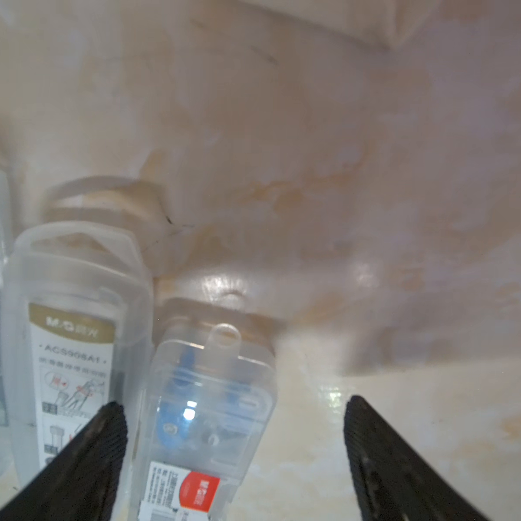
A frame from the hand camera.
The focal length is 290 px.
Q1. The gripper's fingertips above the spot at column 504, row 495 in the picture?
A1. Yes.

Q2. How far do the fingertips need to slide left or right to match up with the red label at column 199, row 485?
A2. The sideways correction needed to align the end effector with the red label at column 199, row 485 is 1.4 centimeters to the left.

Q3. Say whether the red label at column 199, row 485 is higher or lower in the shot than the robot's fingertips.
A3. In the shot, the red label at column 199, row 485 appears lower than the robot's fingertips.

